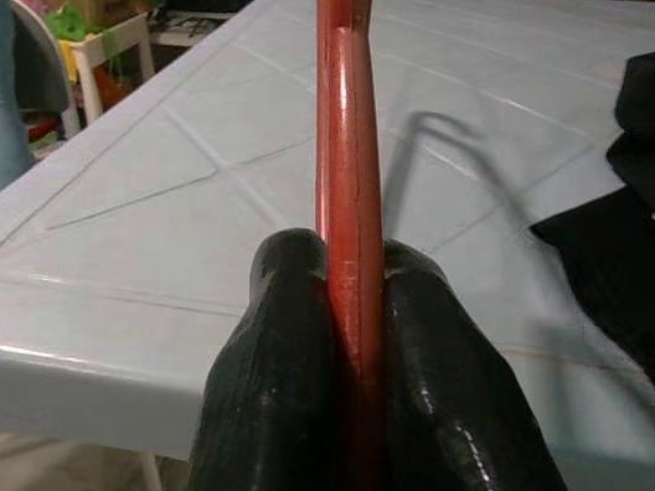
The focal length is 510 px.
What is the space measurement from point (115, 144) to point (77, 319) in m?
0.15

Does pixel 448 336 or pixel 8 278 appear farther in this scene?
pixel 8 278

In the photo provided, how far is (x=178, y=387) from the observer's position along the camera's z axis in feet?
0.52

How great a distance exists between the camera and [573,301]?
0.20 metres

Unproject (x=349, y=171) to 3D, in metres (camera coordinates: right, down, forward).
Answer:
(0.004, -0.012, 0.084)

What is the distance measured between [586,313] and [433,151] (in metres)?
0.14

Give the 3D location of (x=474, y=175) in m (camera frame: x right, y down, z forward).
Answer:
(0.079, -0.038, 0.277)

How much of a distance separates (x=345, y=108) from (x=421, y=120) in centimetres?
25.9

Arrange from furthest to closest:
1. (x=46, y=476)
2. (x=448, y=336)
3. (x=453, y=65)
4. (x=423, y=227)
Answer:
(x=46, y=476) → (x=453, y=65) → (x=423, y=227) → (x=448, y=336)

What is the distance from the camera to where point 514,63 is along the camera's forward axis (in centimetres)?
46.4

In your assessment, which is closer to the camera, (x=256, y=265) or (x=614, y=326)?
(x=256, y=265)

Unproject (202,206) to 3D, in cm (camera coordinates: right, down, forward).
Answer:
(-5.9, -1.9, 23.8)

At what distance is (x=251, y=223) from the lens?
0.23 meters

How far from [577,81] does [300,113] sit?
252mm

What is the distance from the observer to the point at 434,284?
2.84 inches

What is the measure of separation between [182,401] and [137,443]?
1.19 inches

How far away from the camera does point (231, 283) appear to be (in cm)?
19.5

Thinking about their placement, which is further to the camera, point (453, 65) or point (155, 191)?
point (453, 65)

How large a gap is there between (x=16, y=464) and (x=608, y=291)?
39.31 inches

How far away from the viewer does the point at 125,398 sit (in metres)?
0.16

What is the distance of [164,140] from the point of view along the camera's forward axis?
11.59 inches

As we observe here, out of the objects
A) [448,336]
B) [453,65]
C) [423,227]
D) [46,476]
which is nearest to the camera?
[448,336]

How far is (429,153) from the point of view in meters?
0.30
